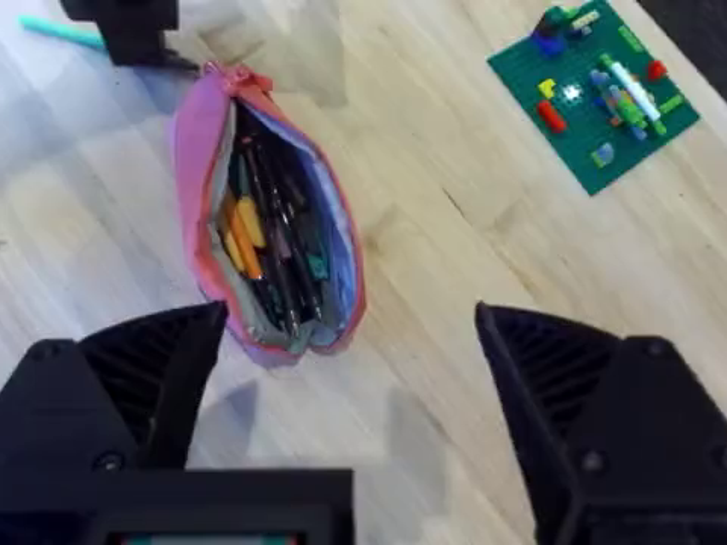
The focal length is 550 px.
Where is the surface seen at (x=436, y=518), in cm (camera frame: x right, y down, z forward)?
(5.4, 18.2, 41.4)

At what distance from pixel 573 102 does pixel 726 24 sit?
174.2 centimetres

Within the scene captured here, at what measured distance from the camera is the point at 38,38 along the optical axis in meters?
0.438

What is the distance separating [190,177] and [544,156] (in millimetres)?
317

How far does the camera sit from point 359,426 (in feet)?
1.373

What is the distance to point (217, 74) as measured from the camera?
14.62 inches

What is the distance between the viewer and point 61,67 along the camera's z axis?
43.7cm

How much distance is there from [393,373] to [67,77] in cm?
35.1

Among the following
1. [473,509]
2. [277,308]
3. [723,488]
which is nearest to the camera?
[723,488]

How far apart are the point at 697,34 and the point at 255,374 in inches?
77.70

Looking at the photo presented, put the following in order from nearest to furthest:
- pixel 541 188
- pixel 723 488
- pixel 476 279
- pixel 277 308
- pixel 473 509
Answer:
1. pixel 723 488
2. pixel 277 308
3. pixel 473 509
4. pixel 476 279
5. pixel 541 188

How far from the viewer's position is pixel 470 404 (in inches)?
17.32

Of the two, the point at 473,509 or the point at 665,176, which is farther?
the point at 665,176

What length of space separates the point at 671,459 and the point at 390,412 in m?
0.327

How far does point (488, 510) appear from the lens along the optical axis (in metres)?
0.423

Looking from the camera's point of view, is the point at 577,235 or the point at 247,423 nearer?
the point at 247,423

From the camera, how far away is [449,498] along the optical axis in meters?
0.419

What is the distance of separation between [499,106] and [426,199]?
12.1cm

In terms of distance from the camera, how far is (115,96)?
1.444ft

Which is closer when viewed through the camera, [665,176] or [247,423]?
[247,423]

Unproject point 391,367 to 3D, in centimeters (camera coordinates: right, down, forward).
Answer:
(2.2, 7.4, 43.4)

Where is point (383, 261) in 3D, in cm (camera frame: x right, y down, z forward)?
(1.6, -0.9, 45.4)

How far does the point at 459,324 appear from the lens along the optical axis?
1.491ft
